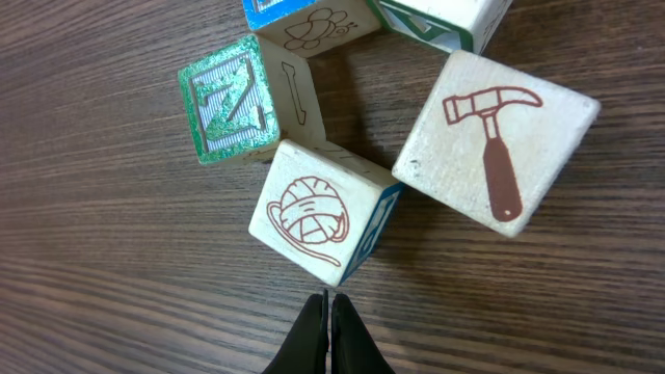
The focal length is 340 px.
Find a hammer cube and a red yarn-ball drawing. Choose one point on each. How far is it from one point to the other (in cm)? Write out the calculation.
Hammer cube: at (504, 123), depth ~ 6.7 cm
Red yarn-ball drawing: at (308, 216), depth ~ 8.7 cm
Difference in the image plane ~ 4.5 cm
Depth difference = 8.7 - 6.7 = 2.0 cm
Distance = sqrt(difference in the image plane**2 + depth difference**2) = sqrt(4.5**2 + 2.0**2) = 4.9 cm
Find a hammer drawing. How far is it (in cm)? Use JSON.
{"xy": [483, 103], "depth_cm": 6.8}
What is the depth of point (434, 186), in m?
0.07
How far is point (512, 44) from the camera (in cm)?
9.0
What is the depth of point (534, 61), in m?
0.09
